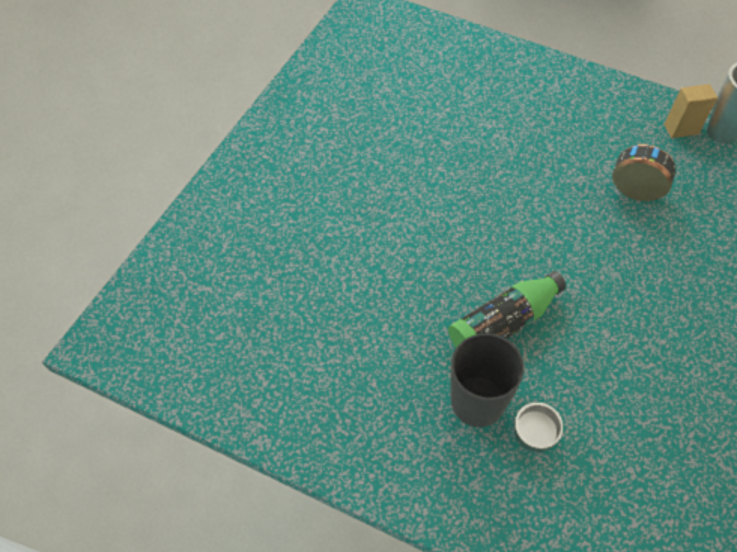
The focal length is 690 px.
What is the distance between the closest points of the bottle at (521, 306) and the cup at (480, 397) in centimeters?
0.9 cm.
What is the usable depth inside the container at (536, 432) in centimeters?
2.0 cm.
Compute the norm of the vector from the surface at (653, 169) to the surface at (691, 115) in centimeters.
16.1 cm.
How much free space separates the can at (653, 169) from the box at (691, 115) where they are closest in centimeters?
11.2 cm.
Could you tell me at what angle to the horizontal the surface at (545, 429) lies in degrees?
1 degree.
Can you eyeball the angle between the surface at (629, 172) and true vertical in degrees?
0 degrees.
